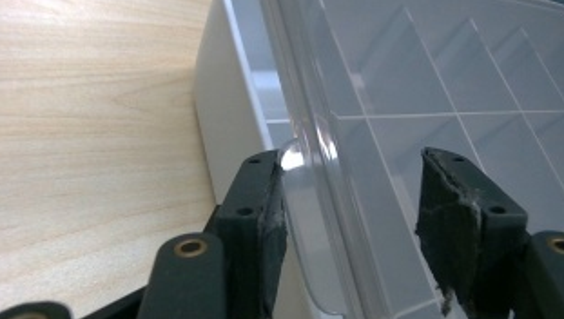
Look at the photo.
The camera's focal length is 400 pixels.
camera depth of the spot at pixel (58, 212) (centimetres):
16.4
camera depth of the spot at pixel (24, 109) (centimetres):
17.6
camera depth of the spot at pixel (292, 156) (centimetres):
11.0
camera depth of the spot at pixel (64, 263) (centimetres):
15.7
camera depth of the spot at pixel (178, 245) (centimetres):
7.2
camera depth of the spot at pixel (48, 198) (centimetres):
16.5
